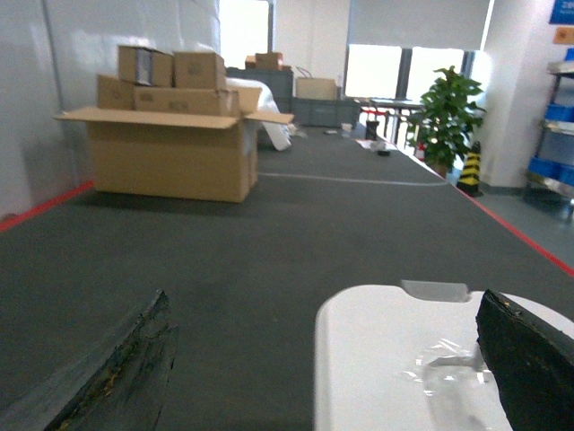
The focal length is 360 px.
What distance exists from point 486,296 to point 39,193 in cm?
119.3

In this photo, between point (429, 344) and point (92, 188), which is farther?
point (92, 188)

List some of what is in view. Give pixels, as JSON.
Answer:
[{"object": "brown carton", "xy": [169, 153]}]

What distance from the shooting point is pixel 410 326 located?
0.307 m

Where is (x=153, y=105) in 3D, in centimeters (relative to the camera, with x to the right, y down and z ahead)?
(-40.4, -33.8, 103.7)

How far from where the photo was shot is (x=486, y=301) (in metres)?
0.096

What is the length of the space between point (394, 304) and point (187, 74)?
0.957 m

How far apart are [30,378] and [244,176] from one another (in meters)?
0.753

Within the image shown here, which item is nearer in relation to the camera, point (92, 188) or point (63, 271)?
point (63, 271)

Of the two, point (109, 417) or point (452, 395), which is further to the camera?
point (452, 395)

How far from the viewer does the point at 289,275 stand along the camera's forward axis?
2.337ft

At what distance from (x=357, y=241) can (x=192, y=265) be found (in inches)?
15.29

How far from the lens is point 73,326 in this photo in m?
0.537

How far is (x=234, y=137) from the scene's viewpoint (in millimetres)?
1010

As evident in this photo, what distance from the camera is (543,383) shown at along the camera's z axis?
0.075m

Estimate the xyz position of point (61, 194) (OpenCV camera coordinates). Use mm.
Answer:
(-711, -87, 1099)

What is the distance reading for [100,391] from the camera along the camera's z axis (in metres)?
0.066

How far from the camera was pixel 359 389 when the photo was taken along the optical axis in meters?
0.245
